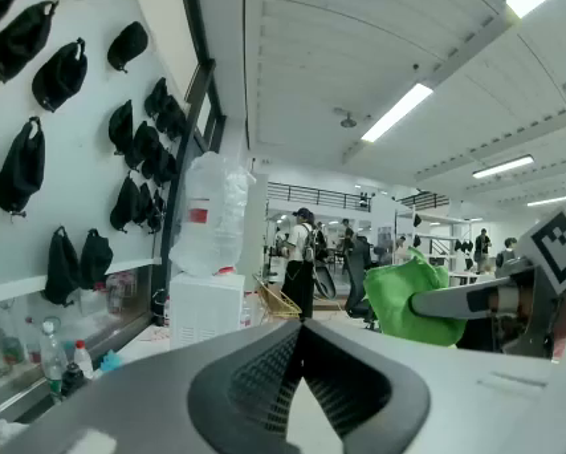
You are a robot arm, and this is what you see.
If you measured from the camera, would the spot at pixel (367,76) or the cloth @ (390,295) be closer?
The cloth @ (390,295)
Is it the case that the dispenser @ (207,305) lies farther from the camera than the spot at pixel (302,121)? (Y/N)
N
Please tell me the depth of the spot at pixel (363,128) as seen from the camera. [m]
2.761 m
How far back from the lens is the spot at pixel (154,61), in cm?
82.6 cm
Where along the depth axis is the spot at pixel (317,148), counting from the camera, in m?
3.689 m
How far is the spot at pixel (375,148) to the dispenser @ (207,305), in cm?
369.2 cm
